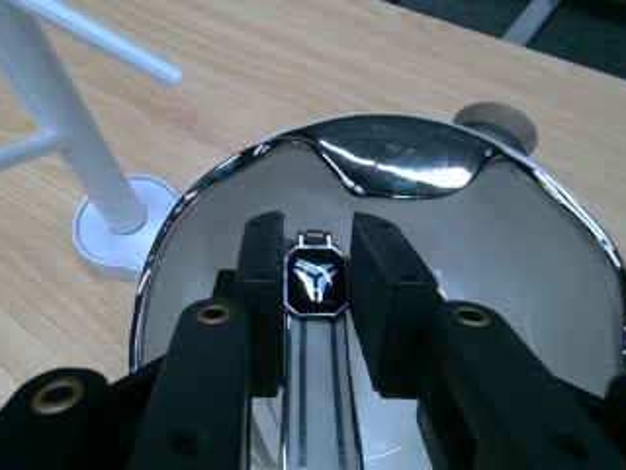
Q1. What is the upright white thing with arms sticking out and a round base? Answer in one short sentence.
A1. It is a white stand with arms for hanging things on.

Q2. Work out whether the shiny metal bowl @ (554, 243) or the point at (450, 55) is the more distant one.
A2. It's the point at (450, 55).

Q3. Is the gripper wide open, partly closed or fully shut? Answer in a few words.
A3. Partly closed

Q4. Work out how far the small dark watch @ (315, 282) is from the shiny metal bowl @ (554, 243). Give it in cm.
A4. Close to 7.1 cm.

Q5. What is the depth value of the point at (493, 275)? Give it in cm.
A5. 14.9 cm or so.

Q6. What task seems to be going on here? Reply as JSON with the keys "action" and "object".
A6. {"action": "gripping or about to grip", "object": "watch-like item with a black face"}

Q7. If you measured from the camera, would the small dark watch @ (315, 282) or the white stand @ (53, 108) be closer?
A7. Should be the small dark watch.

